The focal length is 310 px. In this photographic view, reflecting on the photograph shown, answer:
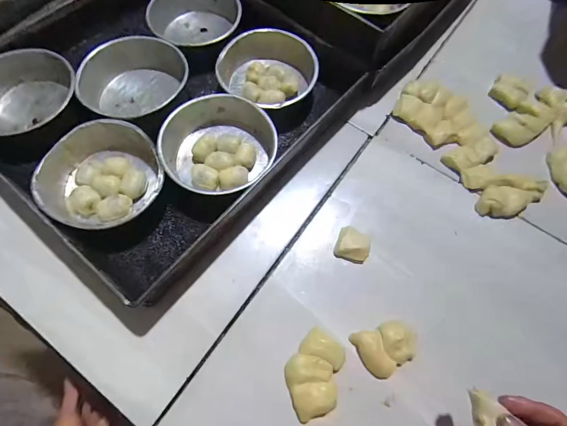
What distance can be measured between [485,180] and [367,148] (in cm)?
17.9

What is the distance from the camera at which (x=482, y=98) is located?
1.729 feet

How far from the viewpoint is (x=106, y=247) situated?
41.5 cm

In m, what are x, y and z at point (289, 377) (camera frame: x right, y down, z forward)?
(0.007, 0.189, 0.357)

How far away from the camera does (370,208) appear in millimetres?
455

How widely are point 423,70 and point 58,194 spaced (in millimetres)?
621

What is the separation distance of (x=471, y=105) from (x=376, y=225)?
27.8 centimetres

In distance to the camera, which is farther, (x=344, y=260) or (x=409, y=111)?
(x=409, y=111)

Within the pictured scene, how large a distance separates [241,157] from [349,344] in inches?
11.34

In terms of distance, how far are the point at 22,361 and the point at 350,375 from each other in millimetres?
994

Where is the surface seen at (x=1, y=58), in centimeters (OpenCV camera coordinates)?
(-42.3, -23.2, 46.8)

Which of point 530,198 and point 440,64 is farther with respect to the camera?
point 440,64

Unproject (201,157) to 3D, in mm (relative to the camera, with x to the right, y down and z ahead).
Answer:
(-120, -81, 458)

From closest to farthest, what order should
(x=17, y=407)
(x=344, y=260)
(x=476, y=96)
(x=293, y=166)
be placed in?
(x=344, y=260) → (x=293, y=166) → (x=476, y=96) → (x=17, y=407)

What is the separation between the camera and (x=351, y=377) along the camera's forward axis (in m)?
0.37

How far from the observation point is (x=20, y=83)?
0.50 metres

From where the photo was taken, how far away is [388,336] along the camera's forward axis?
0.38 m

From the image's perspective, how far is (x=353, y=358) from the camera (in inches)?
14.83

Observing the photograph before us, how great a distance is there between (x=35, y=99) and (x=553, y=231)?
85.5 centimetres

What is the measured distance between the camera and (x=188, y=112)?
17.89 inches

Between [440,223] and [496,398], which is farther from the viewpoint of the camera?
[440,223]

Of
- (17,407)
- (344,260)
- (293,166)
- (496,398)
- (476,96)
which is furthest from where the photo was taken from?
(17,407)

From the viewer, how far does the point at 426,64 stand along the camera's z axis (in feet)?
1.86
